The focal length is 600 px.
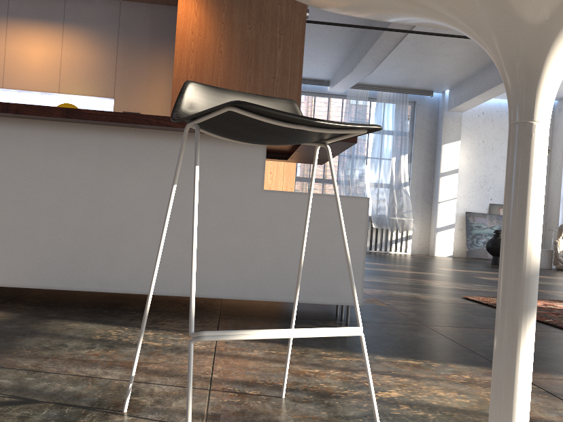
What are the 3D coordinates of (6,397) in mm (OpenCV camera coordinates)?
(-705, 478, 1554)

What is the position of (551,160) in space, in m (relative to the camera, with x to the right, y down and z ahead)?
(6.60, -1.25, 14.61)

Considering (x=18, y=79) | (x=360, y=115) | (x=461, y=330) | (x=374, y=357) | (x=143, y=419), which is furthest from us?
(x=360, y=115)

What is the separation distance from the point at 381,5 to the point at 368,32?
9.63 metres

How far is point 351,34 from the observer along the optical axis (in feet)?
35.5

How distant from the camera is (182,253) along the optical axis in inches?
116

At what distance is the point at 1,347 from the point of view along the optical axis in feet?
6.89

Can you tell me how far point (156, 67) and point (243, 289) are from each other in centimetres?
327

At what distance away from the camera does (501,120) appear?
588 inches

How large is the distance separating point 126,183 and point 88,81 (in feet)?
9.78

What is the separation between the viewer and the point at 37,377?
1.75 m

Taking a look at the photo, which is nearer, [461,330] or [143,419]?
[143,419]

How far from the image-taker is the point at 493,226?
1471 centimetres

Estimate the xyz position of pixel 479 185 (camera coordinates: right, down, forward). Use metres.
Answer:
(4.91, -0.62, 14.86)

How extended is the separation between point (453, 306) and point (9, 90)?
4.30 m

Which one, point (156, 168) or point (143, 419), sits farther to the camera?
point (156, 168)

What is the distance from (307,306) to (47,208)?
1607 mm

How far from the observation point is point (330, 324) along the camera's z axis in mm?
3054

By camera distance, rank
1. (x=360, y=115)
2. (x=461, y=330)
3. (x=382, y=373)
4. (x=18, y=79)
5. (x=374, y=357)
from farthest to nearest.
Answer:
1. (x=360, y=115)
2. (x=18, y=79)
3. (x=461, y=330)
4. (x=374, y=357)
5. (x=382, y=373)

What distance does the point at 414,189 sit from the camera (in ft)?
48.3

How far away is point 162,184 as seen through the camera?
9.69ft

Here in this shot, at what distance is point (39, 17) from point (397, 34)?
5.40m
